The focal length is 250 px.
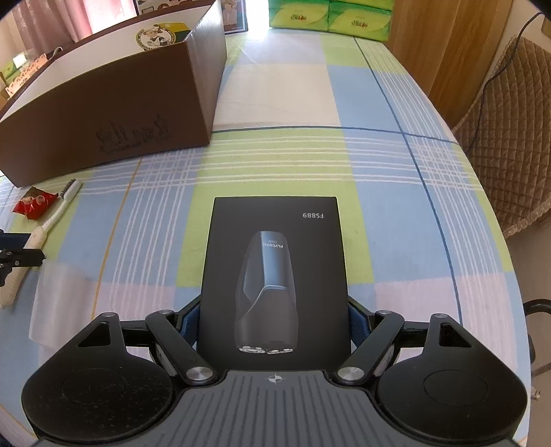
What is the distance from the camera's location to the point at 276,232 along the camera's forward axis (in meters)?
0.130

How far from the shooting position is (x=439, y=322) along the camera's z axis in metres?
0.075

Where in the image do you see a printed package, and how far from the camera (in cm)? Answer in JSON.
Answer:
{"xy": [158, 35], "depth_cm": 26.8}

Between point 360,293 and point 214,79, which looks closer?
point 360,293

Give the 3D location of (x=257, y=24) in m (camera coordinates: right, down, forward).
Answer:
(-0.041, -0.499, 0.447)

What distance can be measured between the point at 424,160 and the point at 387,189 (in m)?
0.075

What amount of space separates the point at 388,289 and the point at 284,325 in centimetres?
10.4

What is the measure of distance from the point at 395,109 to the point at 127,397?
14.34 inches

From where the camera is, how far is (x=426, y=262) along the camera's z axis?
0.601 ft

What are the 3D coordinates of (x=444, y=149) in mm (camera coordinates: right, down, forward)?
(203, -106, 248)

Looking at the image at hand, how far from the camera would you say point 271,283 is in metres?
0.116

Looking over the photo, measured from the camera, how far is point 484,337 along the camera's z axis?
0.147 meters

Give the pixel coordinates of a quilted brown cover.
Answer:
[509, 137]

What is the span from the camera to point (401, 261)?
18.5 cm

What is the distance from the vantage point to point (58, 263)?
189mm

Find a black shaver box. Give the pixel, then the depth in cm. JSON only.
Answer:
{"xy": [275, 268], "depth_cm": 11.9}

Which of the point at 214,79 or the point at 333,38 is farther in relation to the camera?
the point at 333,38

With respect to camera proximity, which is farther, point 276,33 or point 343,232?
point 276,33

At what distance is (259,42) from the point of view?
0.384m
